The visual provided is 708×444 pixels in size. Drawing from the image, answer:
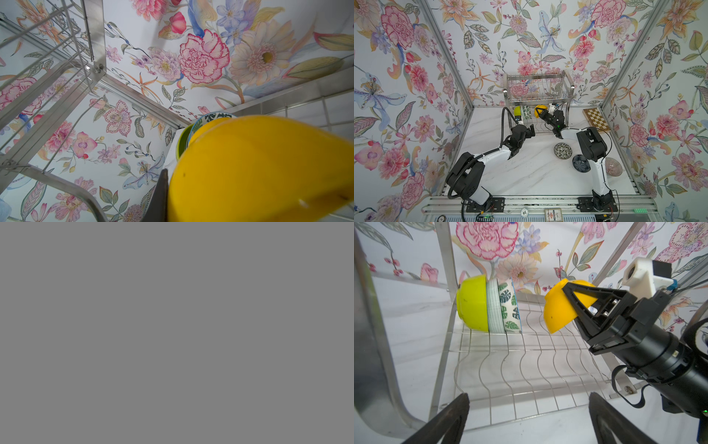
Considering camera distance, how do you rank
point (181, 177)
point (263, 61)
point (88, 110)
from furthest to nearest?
point (88, 110)
point (263, 61)
point (181, 177)

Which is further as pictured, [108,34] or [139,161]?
[139,161]

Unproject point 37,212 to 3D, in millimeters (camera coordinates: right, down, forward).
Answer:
(-510, 382, 470)

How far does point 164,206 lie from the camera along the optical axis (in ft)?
0.203

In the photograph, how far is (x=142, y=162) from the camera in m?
0.644

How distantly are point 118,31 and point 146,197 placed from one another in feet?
2.224

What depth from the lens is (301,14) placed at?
18.0 cm

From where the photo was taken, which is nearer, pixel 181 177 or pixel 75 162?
pixel 181 177

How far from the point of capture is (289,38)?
0.680ft

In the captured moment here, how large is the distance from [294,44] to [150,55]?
330mm

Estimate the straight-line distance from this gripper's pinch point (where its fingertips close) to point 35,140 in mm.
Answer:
226

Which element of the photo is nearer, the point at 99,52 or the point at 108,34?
the point at 99,52

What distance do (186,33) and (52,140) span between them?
2.204ft

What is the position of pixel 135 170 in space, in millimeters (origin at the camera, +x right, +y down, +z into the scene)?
(-186, 306, 623)

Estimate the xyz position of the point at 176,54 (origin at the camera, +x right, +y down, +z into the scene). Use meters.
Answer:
(0.012, -0.130, 0.338)

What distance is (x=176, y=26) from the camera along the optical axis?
0.275 m

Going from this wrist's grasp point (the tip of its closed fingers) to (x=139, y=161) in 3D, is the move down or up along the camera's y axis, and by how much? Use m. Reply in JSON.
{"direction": "down", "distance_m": 0.220}

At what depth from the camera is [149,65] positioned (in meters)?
0.426

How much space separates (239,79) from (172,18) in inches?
8.26

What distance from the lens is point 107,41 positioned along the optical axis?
411 mm

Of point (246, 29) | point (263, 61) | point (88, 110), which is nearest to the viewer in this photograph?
point (246, 29)

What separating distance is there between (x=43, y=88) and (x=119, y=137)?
0.439 meters

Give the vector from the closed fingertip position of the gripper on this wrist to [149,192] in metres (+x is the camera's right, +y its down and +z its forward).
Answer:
(-0.115, 0.357, 0.529)

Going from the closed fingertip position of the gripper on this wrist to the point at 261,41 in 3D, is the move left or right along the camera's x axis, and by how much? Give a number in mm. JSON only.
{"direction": "right", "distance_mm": 166}

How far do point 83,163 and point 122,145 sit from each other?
17.2 cm

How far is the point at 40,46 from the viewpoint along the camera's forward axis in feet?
1.934

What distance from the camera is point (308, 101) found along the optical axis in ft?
0.549
